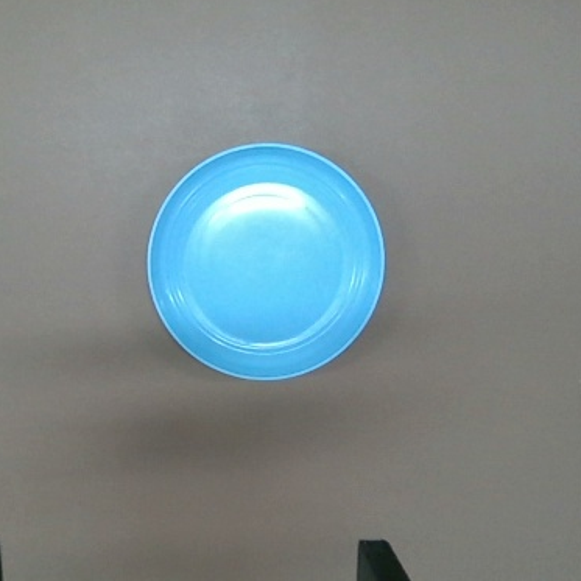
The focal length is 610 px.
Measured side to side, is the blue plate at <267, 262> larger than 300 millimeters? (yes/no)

No

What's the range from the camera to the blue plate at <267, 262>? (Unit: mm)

523

